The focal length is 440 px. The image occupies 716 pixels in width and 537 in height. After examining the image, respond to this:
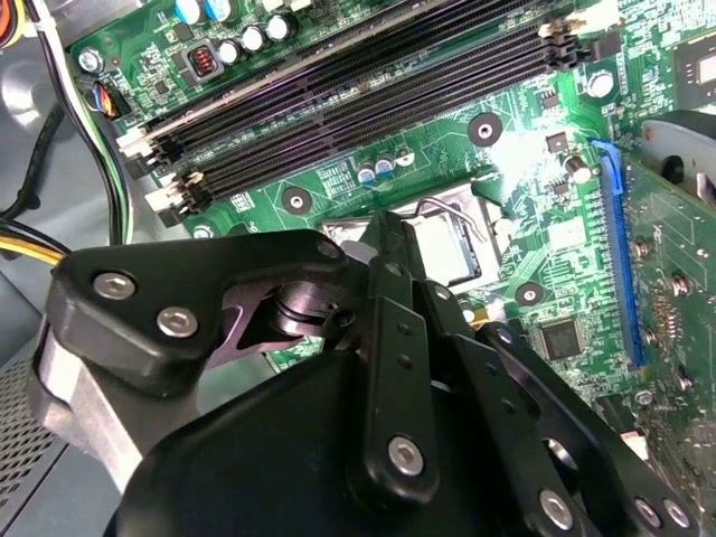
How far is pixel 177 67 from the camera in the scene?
0.497 feet

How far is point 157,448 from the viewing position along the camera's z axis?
5.7cm

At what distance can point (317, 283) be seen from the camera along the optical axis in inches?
4.25

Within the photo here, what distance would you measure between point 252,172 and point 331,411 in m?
0.116

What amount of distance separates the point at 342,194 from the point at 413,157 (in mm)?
31

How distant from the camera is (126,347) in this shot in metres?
0.067

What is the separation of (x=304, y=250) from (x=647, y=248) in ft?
0.378

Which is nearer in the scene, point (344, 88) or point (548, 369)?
point (548, 369)

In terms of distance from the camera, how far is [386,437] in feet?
0.211

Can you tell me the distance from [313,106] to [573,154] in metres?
0.095

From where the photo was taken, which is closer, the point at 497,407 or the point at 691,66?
the point at 497,407

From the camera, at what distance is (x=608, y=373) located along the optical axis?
0.211 meters

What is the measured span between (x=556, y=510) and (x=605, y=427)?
0.041m

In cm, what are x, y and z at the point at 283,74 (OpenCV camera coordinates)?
(-2.3, -6.0, 13.8)

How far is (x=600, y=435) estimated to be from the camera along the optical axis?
0.306 ft

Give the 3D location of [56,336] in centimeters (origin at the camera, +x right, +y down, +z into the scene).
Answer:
(-4.8, 1.1, 7.0)

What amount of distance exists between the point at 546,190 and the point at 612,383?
11.1 centimetres

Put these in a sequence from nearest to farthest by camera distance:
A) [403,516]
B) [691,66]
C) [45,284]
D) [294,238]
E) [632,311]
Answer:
[403,516] < [294,238] < [691,66] < [632,311] < [45,284]

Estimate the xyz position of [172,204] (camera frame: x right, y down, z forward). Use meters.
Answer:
(-0.067, -0.022, 0.160)

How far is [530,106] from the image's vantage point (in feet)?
0.498

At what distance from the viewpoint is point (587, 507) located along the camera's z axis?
0.278ft

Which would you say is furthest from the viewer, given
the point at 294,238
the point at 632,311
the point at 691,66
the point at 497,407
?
the point at 632,311
